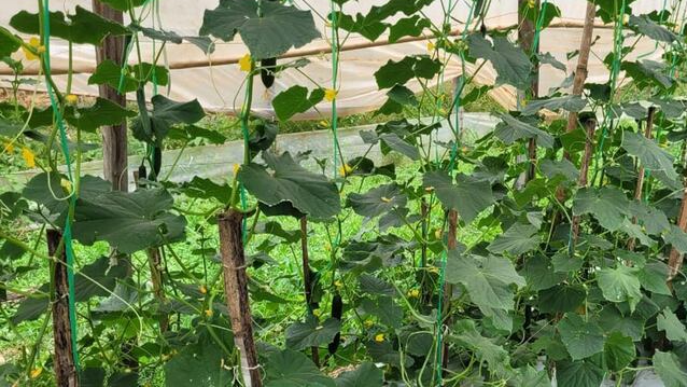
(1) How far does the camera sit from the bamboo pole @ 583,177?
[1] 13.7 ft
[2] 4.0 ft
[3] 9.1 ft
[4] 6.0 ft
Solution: [3]
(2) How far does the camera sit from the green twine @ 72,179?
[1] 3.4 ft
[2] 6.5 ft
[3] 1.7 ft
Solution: [2]
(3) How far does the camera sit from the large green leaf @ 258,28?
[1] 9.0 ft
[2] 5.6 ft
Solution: [2]
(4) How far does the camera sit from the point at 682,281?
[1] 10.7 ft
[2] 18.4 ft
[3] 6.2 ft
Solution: [1]
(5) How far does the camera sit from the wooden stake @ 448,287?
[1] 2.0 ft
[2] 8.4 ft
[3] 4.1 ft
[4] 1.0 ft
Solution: [2]
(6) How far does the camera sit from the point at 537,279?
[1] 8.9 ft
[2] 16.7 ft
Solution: [1]
